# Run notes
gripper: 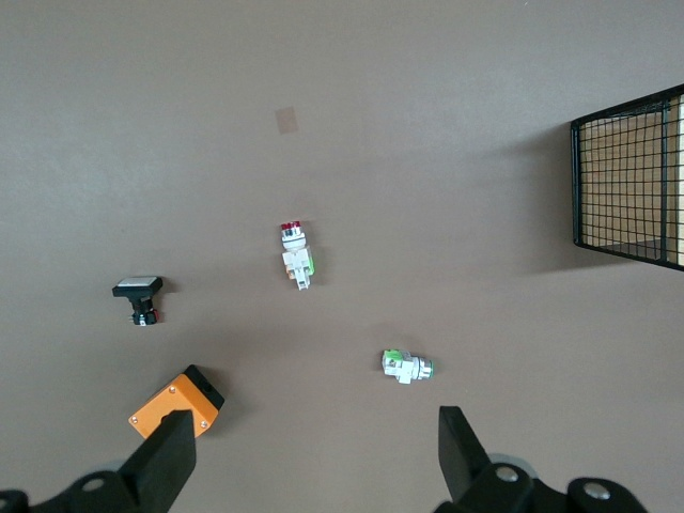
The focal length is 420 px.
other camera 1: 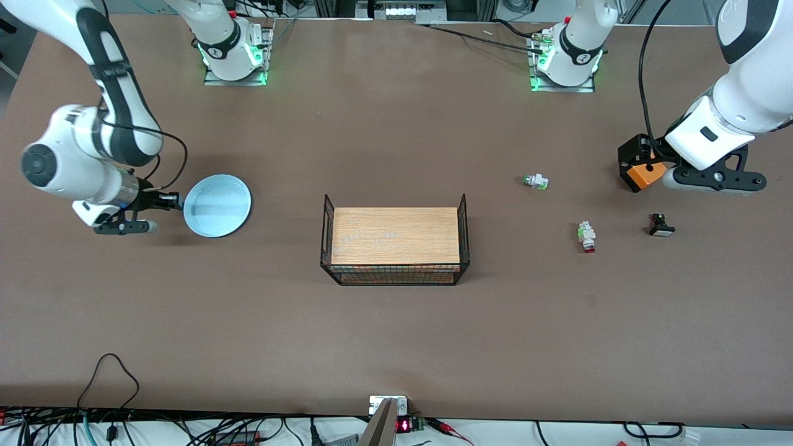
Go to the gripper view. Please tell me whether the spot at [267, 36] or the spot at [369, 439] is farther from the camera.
The spot at [369, 439]
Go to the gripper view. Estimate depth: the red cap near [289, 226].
51.3 centimetres
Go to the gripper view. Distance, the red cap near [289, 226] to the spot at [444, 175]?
20.3 centimetres
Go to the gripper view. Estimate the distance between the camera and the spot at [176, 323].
55.3 centimetres
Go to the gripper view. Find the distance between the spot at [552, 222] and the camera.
52.6 centimetres
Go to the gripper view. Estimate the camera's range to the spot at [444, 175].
51.7 centimetres
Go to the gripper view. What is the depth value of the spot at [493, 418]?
57.6 centimetres
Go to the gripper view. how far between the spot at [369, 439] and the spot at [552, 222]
38.3 centimetres
